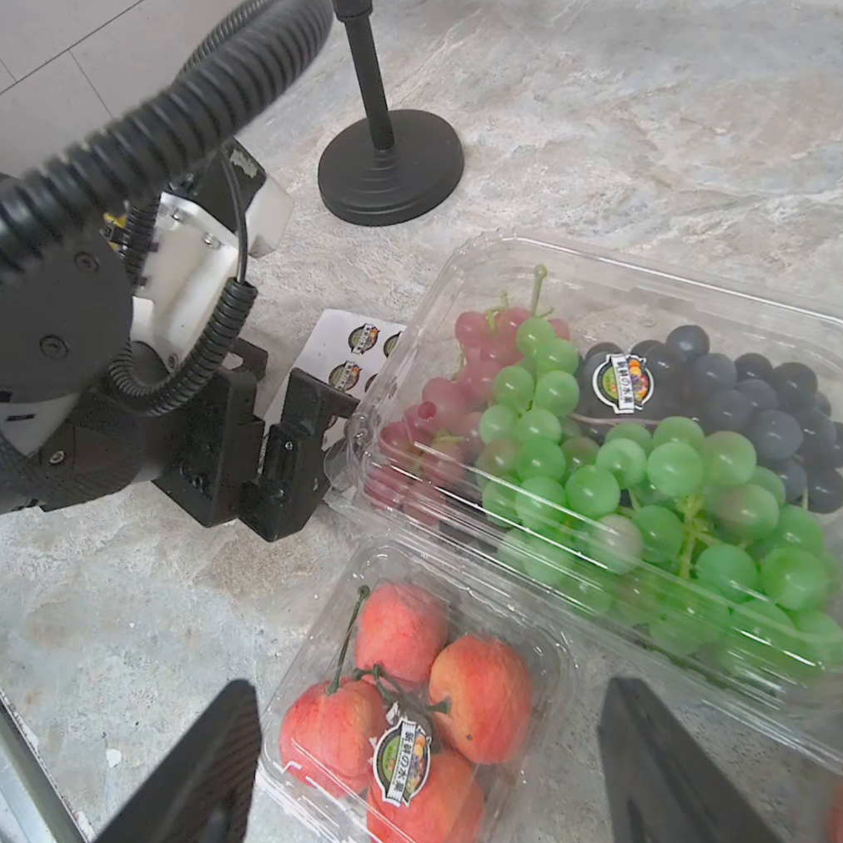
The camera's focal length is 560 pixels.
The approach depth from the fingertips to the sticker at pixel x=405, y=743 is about 2.7 in.
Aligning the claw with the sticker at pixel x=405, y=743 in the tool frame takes 0.4 in to the left and 4.7 in down.
